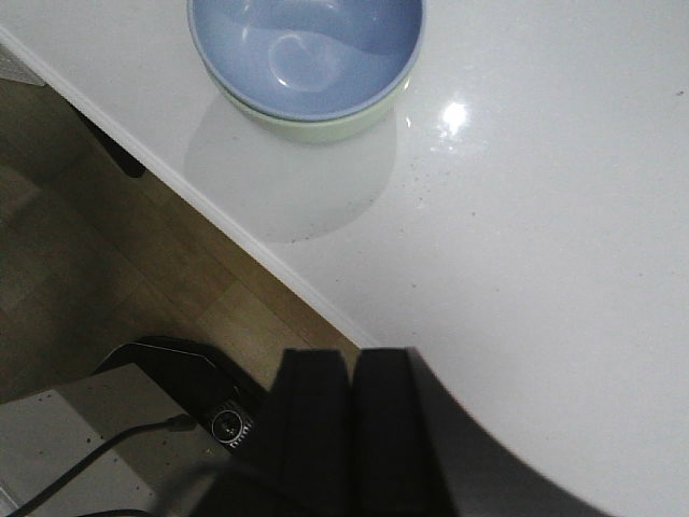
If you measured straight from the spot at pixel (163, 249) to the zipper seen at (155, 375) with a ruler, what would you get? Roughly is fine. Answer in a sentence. I can't see the zipper here.
